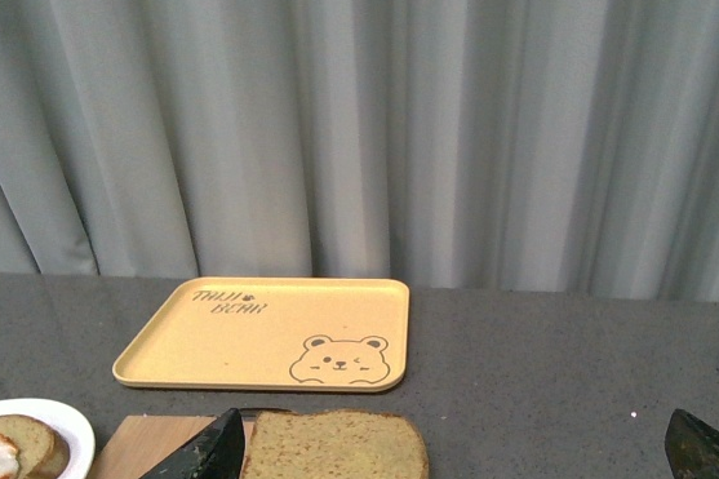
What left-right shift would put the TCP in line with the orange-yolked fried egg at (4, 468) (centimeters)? Roughly 30cm to the left for the orange-yolked fried egg at (4, 468).
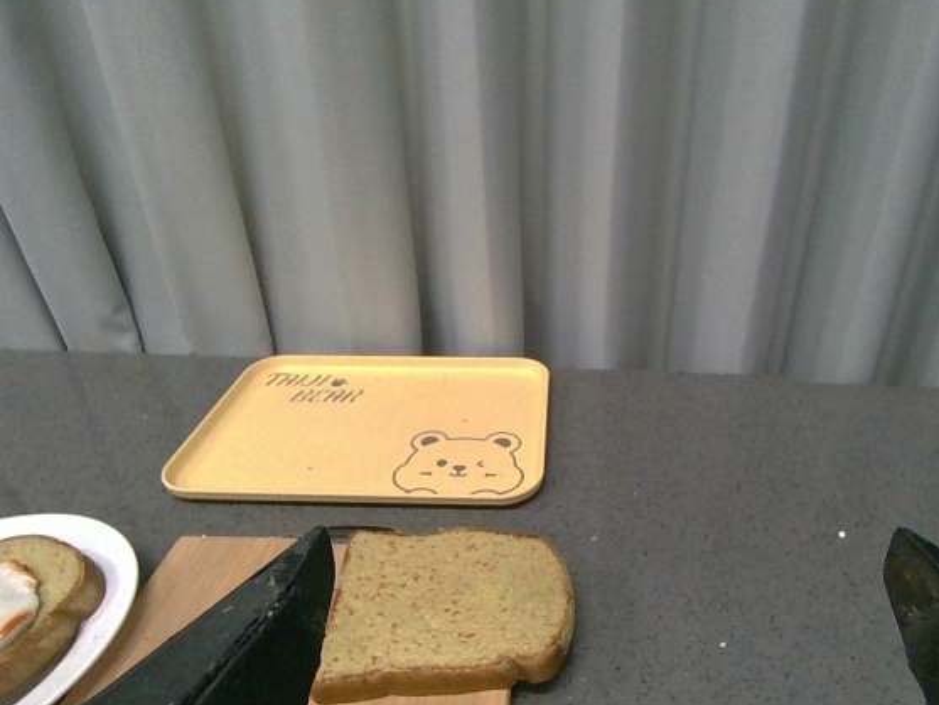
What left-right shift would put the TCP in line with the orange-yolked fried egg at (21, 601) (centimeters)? Roughly 30cm to the left for the orange-yolked fried egg at (21, 601).
